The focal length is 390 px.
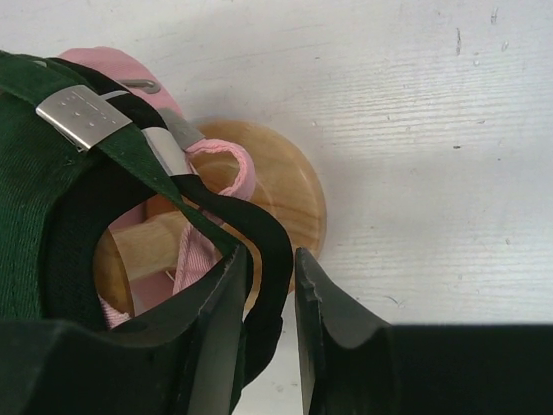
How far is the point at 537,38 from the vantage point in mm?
242

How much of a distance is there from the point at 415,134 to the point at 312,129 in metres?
0.076

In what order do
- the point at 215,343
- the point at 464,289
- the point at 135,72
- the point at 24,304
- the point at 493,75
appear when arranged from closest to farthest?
the point at 215,343, the point at 24,304, the point at 135,72, the point at 493,75, the point at 464,289

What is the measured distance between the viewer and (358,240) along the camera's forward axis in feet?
0.988

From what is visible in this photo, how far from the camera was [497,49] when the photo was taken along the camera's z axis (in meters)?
0.250

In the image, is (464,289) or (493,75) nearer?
(493,75)

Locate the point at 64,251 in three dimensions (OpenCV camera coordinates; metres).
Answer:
(-0.071, 0.015, 0.133)

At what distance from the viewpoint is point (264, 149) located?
297 mm

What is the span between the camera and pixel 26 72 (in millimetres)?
153

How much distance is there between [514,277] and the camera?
0.874 ft

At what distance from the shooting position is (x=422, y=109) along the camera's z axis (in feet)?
0.890

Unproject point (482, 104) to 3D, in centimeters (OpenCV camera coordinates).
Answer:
(13.8, -6.9, 25.8)

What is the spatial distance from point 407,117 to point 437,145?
0.094 ft

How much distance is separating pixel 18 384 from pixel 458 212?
0.933ft

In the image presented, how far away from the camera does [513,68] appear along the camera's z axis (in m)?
0.248

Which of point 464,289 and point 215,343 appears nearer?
point 215,343

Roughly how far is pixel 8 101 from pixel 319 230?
20.9 centimetres

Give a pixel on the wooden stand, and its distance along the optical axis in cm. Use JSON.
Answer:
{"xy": [286, 194], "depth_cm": 29.5}
